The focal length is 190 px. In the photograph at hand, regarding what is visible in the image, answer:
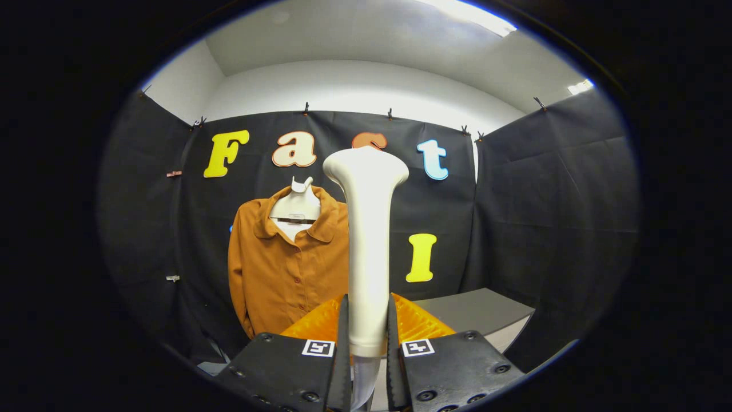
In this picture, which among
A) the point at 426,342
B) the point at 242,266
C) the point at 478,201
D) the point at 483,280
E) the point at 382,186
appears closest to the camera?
the point at 426,342

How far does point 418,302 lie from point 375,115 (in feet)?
3.759

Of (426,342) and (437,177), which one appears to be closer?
(426,342)

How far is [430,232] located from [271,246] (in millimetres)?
795

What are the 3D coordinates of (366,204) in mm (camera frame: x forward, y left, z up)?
(134, 3, 8)

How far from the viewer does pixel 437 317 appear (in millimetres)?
462

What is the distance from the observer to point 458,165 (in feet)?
3.382

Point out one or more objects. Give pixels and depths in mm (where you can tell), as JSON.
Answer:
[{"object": "cloth wall", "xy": [549, 217]}, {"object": "grey table", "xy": [480, 312], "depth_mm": 440}, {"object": "white steamer", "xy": [366, 240], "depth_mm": 127}, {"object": "bright light strip", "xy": [474, 16]}, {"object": "brown shirt", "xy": [286, 269], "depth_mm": 430}]

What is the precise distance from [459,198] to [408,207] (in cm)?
33.7

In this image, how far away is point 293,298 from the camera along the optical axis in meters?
0.419

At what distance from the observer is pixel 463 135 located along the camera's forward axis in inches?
42.47

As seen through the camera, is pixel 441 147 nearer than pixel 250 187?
No

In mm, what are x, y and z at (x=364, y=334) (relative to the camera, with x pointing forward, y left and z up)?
(102, 4, -94)

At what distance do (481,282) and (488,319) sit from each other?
62.6cm

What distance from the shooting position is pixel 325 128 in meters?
0.940

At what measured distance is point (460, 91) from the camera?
135.1cm

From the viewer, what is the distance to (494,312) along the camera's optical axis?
40.8 cm

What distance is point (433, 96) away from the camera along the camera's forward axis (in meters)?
1.244
